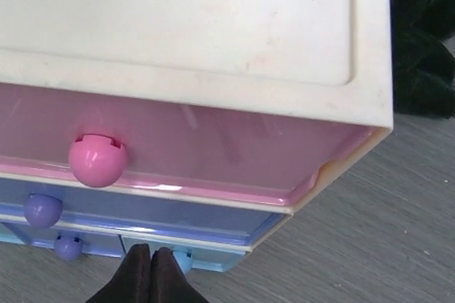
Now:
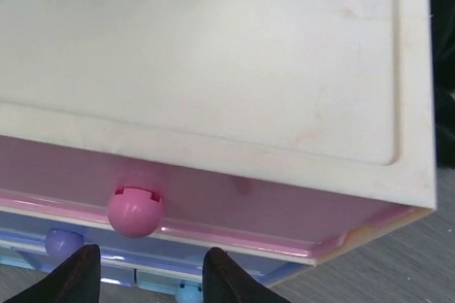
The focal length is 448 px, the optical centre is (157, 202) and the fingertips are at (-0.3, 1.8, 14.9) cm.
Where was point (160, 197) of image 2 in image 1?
[121, 144]
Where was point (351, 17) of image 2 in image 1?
out of view
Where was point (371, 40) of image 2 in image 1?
out of view
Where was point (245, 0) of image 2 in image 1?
out of view
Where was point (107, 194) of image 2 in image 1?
[69, 143]
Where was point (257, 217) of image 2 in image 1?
[228, 164]
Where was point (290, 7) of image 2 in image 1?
out of view
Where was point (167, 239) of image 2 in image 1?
[142, 194]
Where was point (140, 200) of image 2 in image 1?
[101, 147]
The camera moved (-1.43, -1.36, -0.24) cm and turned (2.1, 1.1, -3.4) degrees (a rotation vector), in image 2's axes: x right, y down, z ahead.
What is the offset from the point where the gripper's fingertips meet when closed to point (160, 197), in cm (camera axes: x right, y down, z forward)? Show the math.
Match in image 1: (121, 144)
Lens distortion: small
With the camera's turn undone = (121, 144) rotated by (-2.1, -1.1, 3.4) degrees = (116, 158)
Parallax in x = 116 - 160 = -44 px
Pixels from centre = 116 - 157 = -41 px
Depth = (focal length * move right - pixels from centre * move ahead) / parallax = (448 * (-1.43) - (-41) * (-0.24)) / (-44) = (-640.64 - 9.84) / (-44) = -650.48 / (-44) = 14.8 cm
Right of the camera = (x - centre x) * depth / focal length = (160 - 157) * 14.8 / 448 = 0.1 cm
Down from the camera = (y - centre y) * depth / focal length = (197 - 202) * 14.8 / 448 = -0.2 cm
From the fingertips = (right, down, depth) - fingertips = (0.1, -0.2, 14.8) - (-0.3, 1.8, 14.9) = (0.4, -2.0, -0.1) cm
Would the fingertips close on that exact spot? maybe
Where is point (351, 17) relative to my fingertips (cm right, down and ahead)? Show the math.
Match in image 1: out of view, so can't triangulate
Depth by eye ≈ 13.2 cm
Right of the camera = (x - centre x) * depth / focal length = (351 - 157) * 13.2 / 448 = 5.7 cm
Down from the camera = (y - centre y) * depth / focal length = (17 - 202) * 13.2 / 448 = -5.5 cm
From the fingertips = (right, down, depth) - fingertips = (5.7, -5.5, 13.2) - (-0.3, 1.8, 14.9) = (6.0, -7.3, -1.7) cm
Would the fingertips close on that exact spot? no
